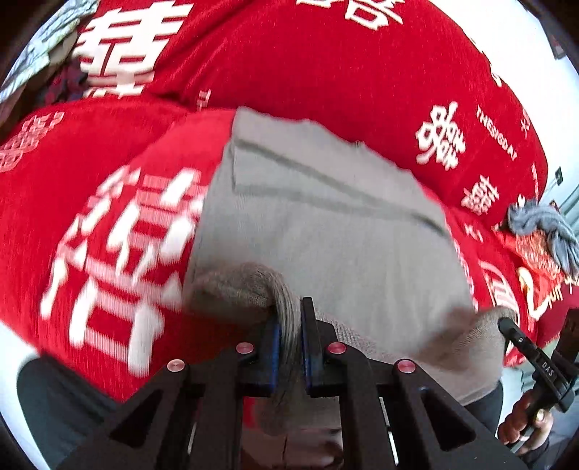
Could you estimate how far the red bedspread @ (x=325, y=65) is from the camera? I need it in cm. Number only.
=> 34.0
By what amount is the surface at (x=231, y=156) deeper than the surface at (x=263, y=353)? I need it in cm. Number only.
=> 15.1
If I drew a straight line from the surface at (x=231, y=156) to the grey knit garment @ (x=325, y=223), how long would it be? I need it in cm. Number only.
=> 12.8
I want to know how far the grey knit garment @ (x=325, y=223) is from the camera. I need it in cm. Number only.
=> 22.2
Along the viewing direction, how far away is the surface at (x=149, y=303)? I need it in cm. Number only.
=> 12.7
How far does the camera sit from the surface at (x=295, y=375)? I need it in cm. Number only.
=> 9.0
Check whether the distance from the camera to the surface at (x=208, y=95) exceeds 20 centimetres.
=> yes
